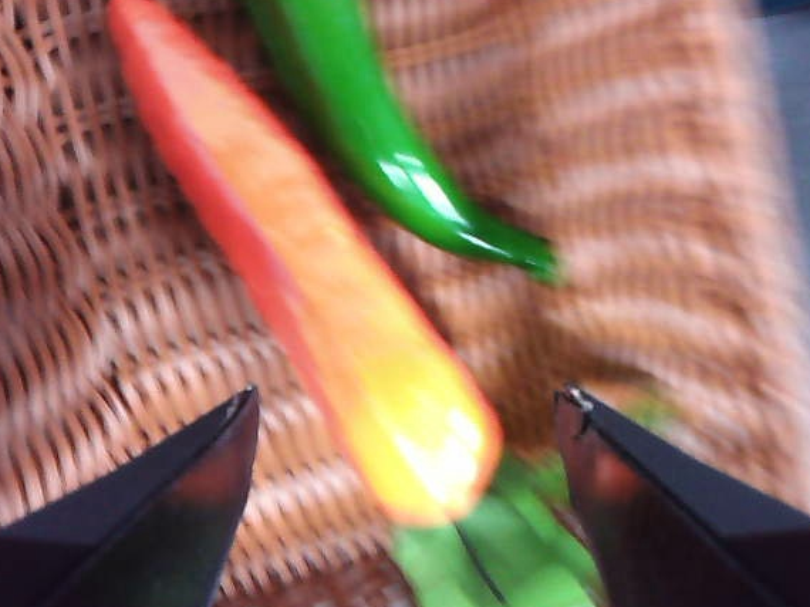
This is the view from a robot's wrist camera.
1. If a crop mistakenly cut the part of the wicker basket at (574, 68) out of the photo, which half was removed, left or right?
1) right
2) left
1
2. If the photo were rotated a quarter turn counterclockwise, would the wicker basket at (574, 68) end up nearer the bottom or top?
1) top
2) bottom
1
